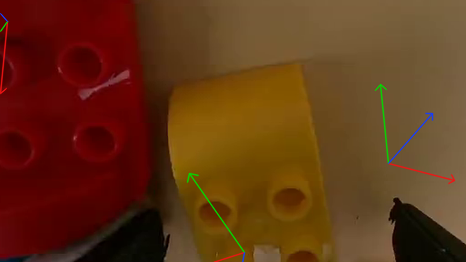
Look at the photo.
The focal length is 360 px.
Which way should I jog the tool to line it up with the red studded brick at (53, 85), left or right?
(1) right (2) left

2

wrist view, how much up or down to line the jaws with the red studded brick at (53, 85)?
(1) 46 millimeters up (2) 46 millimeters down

1

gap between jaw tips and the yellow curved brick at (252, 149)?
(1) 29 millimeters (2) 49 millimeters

1

